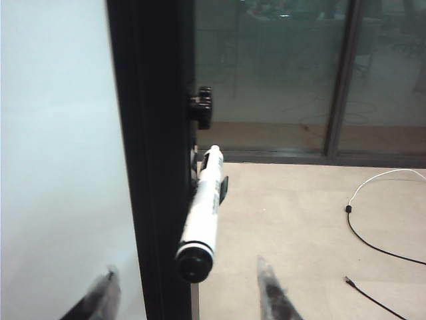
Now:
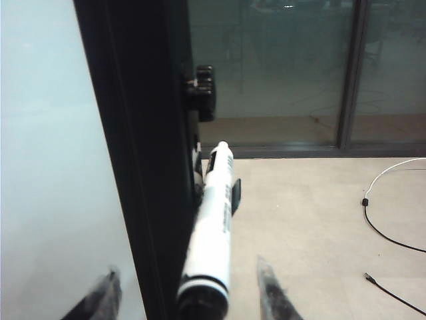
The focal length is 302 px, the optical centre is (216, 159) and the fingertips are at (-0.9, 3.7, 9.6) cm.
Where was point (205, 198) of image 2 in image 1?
[199, 189]
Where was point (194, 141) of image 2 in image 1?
[192, 143]
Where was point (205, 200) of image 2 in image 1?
[199, 191]
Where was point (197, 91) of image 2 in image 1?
[198, 106]
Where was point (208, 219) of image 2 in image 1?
[201, 204]
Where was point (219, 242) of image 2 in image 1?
[209, 220]
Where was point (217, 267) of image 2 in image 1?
[207, 237]
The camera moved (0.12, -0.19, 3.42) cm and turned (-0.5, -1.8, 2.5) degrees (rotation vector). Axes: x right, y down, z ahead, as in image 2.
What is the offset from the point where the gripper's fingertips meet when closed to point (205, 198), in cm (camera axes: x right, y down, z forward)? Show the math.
In image 1: (199, 189)
Lens distortion: small
Corrected for the turn = (199, 189) rotated by (0.5, 1.8, -2.5) degrees = (210, 187)
Parallax in y = 187 - 198 = -11 px
Pixels from centre = 187 - 159 = 28 px
Depth = (focal length * move down - pixels from centre * move ahead) / parallax = (302 * (-0.19) - 28 * 3.42) / (-11) = (-57.38 - 95.76) / (-11) = -153.14 / (-11) = 13.9 cm
Right of the camera = (x - centre x) * depth / focal length = (205 - 216) * 13.9 / 302 = -0.5 cm
Down from the camera = (y - centre y) * depth / focal length = (198 - 159) * 13.9 / 302 = 1.8 cm
From the fingertips = (right, down, depth) - fingertips = (-0.5, 1.8, 13.9) - (-0.9, 3.7, 9.6) = (0.4, -1.9, 4.3) cm
If I closed now, would that point be between the fingertips? no
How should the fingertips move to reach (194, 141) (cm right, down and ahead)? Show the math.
In image 1: (192, 143)
Lens distortion: small
Corrected for the turn = (192, 143) rotated by (0.5, 1.8, -2.5) degrees = (201, 141)
Parallax in x = 201 - 194 = 7 px, too small to triangulate
Depth ~ 13.0 cm
Right of the camera = (x - centre x) * depth / focal length = (194 - 216) * 13.0 / 302 = -0.9 cm
Down from the camera = (y - centre y) * depth / focal length = (141 - 159) * 13.0 / 302 = -0.8 cm
From the fingertips = (right, down, depth) - fingertips = (-0.9, -0.8, 13.0) - (-0.9, 3.7, 9.6) = (0.0, -4.5, 3.4) cm
If I closed now, would that point be between the fingertips? no
